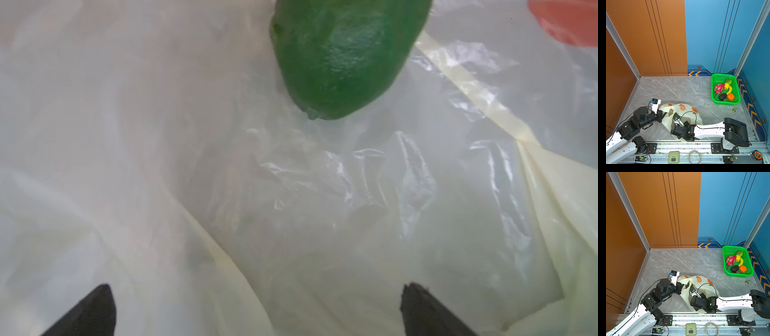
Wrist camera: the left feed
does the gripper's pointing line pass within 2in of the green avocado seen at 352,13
no
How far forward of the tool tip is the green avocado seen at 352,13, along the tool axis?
0.059m in the pointing direction.
